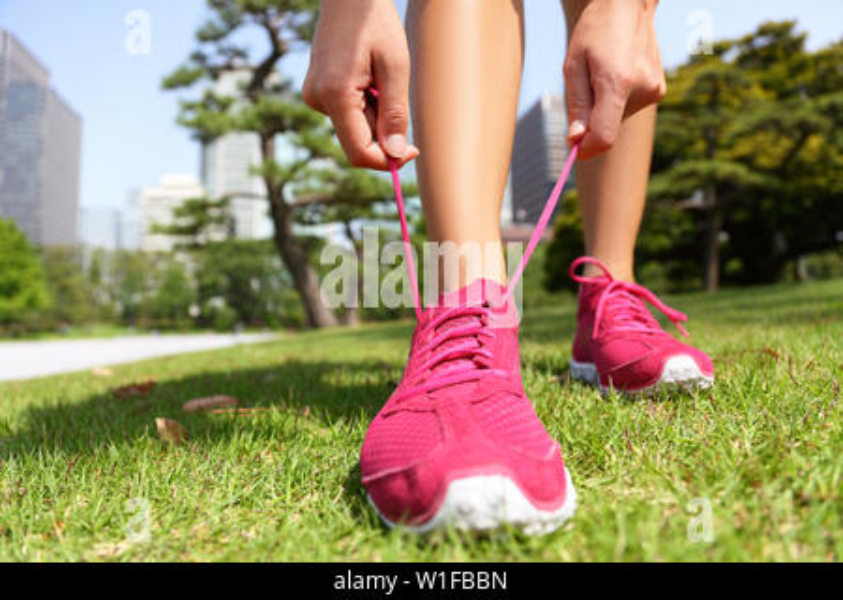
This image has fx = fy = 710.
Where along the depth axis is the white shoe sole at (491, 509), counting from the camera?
roughly 320 mm
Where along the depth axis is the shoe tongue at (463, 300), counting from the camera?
roughly 465 mm
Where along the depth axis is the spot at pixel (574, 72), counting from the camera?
roughly 481 mm
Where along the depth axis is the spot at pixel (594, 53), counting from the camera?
roughly 468 mm
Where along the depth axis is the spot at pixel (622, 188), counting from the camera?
roughly 635 mm
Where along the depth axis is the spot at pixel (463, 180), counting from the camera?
roughly 472 mm
